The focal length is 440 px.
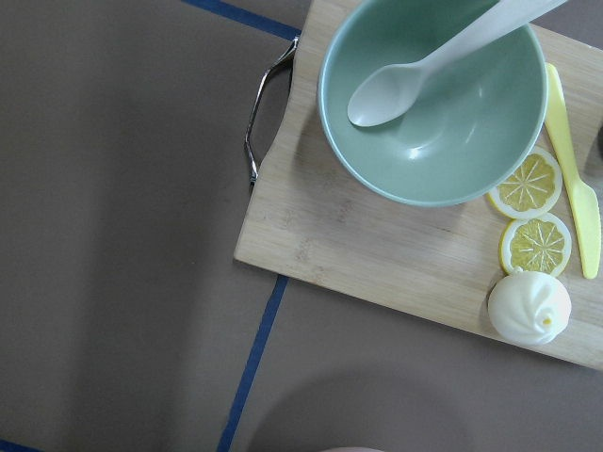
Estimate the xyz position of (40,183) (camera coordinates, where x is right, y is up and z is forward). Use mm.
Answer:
(-201, 32, 334)

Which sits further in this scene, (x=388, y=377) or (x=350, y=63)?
(x=388, y=377)

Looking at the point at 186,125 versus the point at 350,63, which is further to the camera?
the point at 186,125

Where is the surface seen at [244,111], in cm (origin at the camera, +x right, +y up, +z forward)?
(-4.5, 8.7, 33.3)

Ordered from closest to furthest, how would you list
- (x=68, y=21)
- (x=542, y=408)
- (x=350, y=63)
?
1. (x=350, y=63)
2. (x=68, y=21)
3. (x=542, y=408)

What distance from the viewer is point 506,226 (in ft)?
1.12

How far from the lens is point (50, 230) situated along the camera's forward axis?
33.8 centimetres

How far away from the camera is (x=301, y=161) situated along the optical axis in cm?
32.9

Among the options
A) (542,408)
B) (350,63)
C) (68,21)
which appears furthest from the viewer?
(542,408)

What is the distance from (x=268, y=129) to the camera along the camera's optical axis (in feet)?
1.10

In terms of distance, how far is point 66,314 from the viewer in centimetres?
34.5

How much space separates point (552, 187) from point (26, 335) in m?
0.43

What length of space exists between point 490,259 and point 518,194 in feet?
0.18

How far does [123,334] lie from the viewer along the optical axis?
349 mm

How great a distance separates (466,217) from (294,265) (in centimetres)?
14.0

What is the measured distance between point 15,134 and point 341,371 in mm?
315

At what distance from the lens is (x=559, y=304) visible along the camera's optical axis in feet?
1.05

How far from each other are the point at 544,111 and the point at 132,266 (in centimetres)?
30.8

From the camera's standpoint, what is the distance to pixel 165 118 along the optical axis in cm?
33.2

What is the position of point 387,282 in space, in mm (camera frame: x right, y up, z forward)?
(67, -45, 344)

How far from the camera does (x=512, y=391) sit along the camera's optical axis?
1.203 feet

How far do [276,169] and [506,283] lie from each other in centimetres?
19.6

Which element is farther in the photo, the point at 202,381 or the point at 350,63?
the point at 202,381
